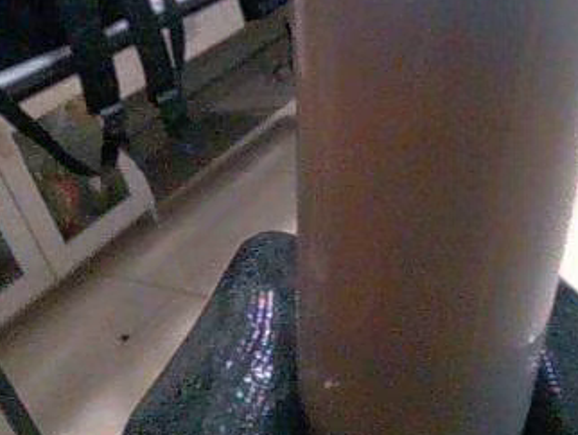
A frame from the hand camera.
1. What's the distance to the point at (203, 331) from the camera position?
Roughly 7.0 cm.
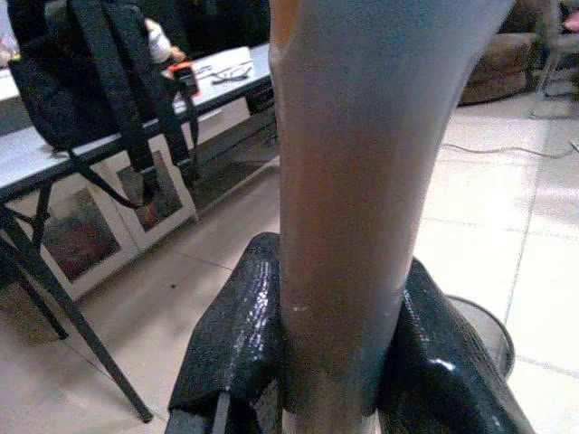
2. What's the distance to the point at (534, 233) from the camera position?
Roughly 111.2 cm.
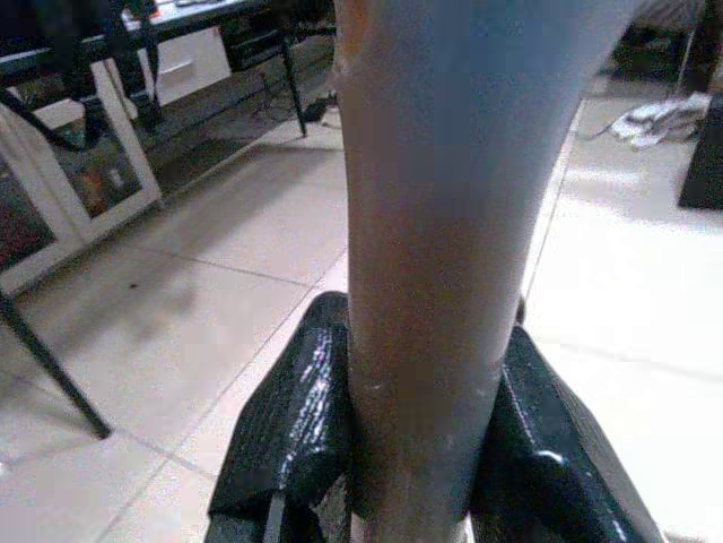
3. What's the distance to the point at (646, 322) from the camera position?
Roughly 91.8 cm.
